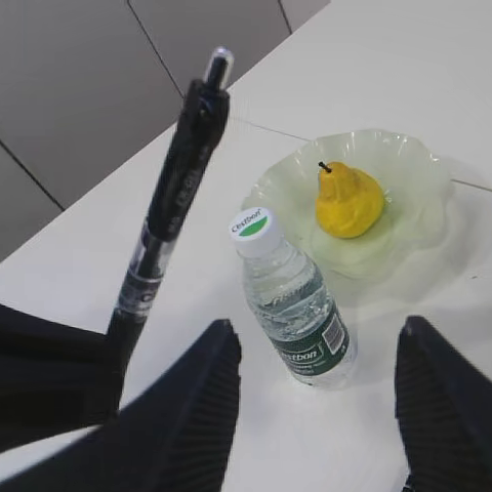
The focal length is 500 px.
If the image were displayed upside down on a monitor, which of the yellow pear or the bottle at x=288, y=296 would a viewer see further down the screen?
The yellow pear
Would the yellow pear sit on the right once the photo is rotated through 180 degrees?
No
Someone sees this photo directly on a screen. Which half, left or right, should they look at to find the yellow pear?
Right
